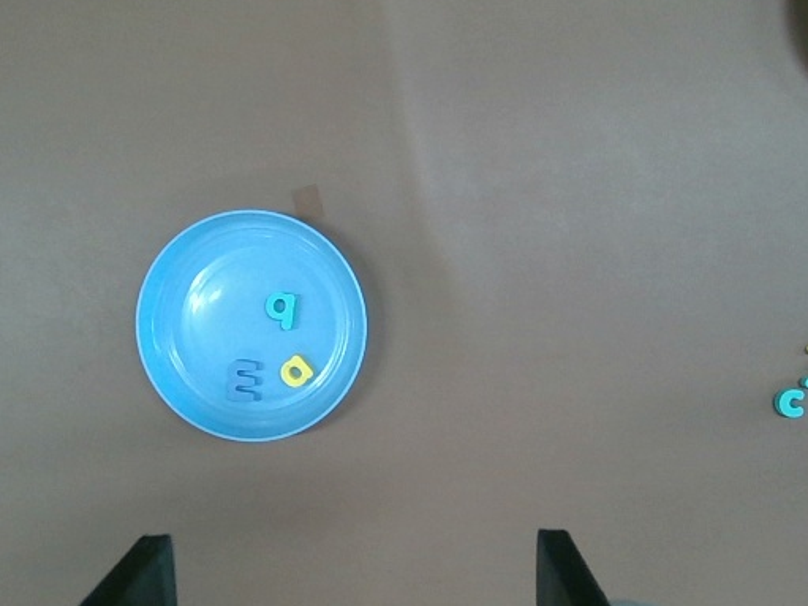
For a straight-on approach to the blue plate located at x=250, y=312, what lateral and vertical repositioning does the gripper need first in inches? left 4.7 inches, up 1.1 inches
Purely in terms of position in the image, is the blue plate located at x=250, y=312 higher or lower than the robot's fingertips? higher
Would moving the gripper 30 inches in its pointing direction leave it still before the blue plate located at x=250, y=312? no
